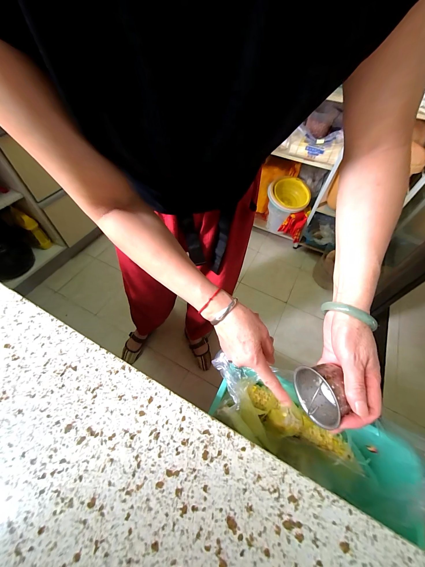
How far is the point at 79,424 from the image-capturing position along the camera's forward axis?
26.9 cm

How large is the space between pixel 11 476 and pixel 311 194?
159.7 cm

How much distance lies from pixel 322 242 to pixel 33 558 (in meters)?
1.49

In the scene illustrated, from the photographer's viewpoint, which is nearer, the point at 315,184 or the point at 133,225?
the point at 133,225

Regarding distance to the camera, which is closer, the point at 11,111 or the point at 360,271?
the point at 11,111

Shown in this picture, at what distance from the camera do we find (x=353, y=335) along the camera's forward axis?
0.27 metres

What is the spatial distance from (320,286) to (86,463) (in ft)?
4.38

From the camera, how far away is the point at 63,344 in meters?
0.32

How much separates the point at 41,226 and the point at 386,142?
1487 millimetres

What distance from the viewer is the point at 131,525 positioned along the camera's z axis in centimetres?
22.3

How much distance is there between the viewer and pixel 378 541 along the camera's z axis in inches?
8.75

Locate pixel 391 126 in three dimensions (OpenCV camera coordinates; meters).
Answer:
(0.196, -0.172, 0.241)

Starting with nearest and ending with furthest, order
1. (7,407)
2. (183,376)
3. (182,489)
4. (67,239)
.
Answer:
(182,489) → (7,407) → (183,376) → (67,239)

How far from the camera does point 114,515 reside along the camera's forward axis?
227mm

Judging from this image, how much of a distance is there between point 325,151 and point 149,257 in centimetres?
115.9

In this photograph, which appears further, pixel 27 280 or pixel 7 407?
pixel 27 280

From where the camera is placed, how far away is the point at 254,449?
26.2cm

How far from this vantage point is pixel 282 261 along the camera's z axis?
4.859 feet

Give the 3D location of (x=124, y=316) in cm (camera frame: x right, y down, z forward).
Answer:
(-52.9, 19.6, 131.7)

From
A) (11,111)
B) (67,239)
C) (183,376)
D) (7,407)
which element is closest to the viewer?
(11,111)

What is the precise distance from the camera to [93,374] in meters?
0.30

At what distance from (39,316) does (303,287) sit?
1.31 metres

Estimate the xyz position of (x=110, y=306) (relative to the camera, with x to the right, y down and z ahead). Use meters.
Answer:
(-0.600, 0.133, 1.290)
